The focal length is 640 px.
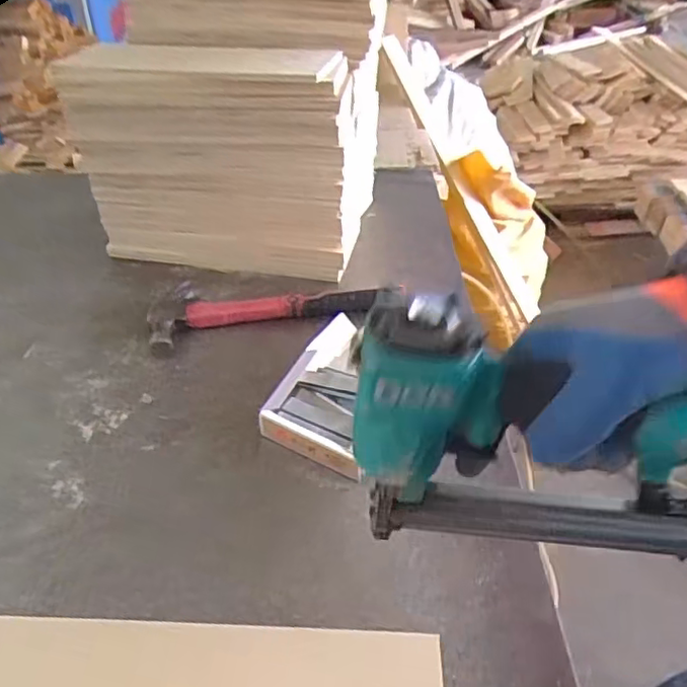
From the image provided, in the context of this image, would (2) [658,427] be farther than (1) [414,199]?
No

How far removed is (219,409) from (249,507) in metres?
0.14

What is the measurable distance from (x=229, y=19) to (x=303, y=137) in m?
0.23

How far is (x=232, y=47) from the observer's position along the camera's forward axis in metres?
0.90

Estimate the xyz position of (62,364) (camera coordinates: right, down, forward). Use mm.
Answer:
(-337, 25, 764)

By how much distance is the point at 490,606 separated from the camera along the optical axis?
536mm

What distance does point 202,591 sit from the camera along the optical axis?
1.788ft

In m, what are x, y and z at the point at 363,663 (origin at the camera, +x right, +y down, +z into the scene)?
(0.009, 0.149, 0.296)

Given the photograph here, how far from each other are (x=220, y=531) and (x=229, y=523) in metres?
0.01

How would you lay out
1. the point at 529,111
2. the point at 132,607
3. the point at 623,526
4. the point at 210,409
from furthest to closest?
1. the point at 529,111
2. the point at 210,409
3. the point at 132,607
4. the point at 623,526

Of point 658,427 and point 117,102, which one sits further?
point 117,102

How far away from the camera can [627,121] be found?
245.5 centimetres

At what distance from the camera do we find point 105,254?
0.97 meters

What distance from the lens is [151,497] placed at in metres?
0.61

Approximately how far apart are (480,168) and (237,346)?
0.99m

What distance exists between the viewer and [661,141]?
2.43 m

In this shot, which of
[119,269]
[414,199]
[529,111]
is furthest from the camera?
[529,111]

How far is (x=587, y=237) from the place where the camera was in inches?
95.88

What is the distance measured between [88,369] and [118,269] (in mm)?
216

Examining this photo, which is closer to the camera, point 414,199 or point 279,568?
point 279,568

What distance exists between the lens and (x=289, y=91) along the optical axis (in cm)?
74.8

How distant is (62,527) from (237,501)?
0.528ft

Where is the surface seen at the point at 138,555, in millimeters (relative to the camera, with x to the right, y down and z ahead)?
(-183, 189, 568)
